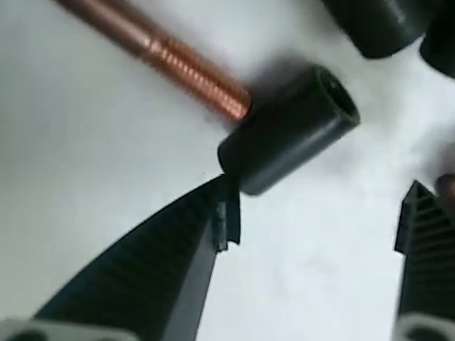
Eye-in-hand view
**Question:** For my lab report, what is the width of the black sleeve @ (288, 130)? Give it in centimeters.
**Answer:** Roughly 1.7 cm.

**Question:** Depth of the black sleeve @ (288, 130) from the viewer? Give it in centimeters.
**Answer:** Its depth is about 11.2 cm.

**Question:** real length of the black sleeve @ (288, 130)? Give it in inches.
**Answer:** Around 1.4 in, longest side.

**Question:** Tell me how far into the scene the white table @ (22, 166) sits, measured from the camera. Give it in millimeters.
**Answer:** Close to 138 mm.

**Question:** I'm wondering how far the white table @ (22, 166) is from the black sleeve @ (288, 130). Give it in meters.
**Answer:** It comes to 0.080 m.

